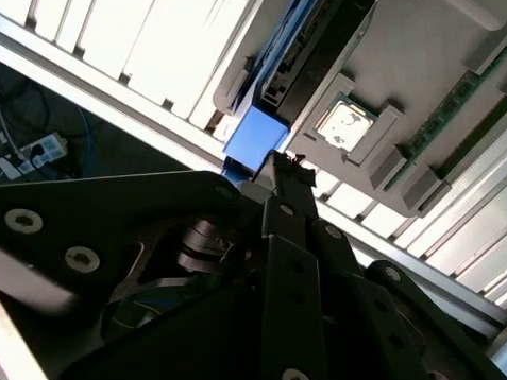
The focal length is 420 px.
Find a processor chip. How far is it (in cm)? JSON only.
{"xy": [343, 124], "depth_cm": 32.1}
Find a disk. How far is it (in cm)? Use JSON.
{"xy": [254, 142], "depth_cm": 18.9}
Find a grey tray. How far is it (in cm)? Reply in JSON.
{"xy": [436, 36], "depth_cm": 29.7}
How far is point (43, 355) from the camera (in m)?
0.070
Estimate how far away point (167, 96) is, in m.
0.339
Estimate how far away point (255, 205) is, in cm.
12.8
